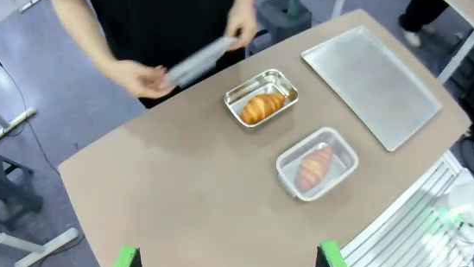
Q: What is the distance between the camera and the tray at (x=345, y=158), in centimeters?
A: 76.7cm
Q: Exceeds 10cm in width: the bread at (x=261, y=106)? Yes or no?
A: no
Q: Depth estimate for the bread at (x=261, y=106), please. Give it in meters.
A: 0.808m
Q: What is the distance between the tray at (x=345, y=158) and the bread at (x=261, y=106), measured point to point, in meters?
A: 0.258m
